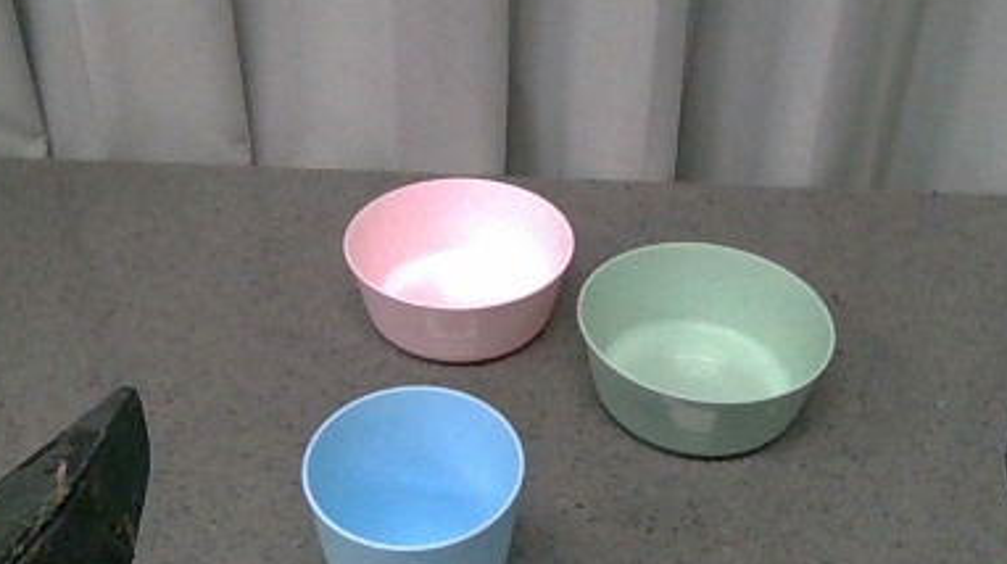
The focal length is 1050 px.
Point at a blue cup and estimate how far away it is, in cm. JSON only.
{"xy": [412, 470], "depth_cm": 41.4}
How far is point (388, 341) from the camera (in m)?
0.55
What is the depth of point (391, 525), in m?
0.42
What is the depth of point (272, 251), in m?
0.62
